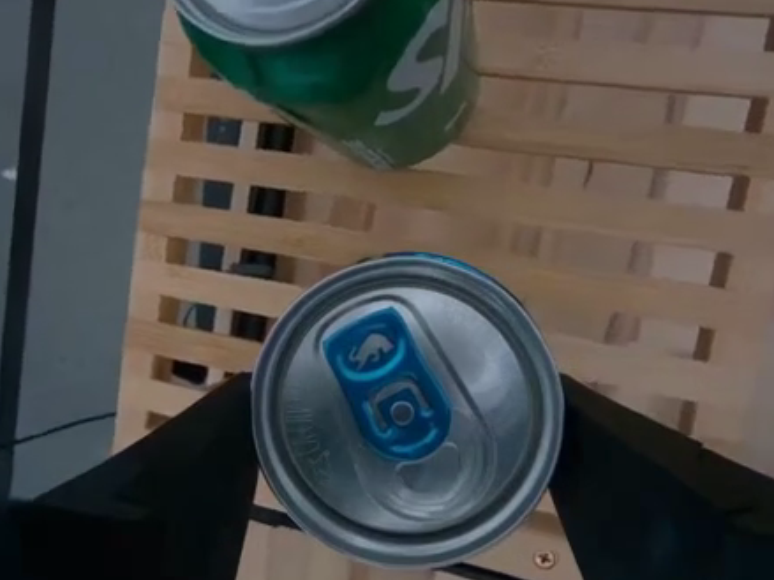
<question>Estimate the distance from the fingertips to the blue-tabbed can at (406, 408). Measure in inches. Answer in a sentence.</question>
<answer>From the fingertips, the distance to the blue-tabbed can at (406, 408) comes to 0.6 inches.</answer>
